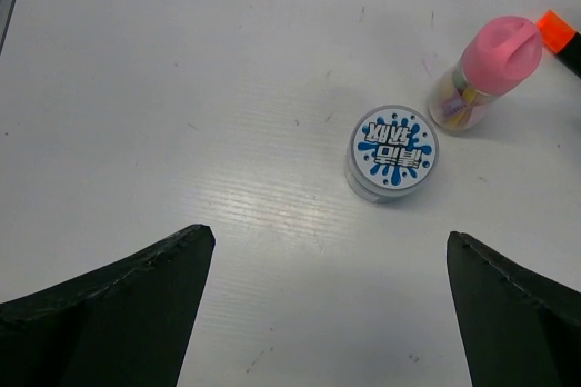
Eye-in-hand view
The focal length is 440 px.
### Sideways adjustment for the pink bottle at (489,69)?
Options: 9cm right | 9cm left
9cm right

### Would moving the gripper 30cm in its pointing direction leave it still before the pink bottle at (489,69)?
Options: No | Yes
No

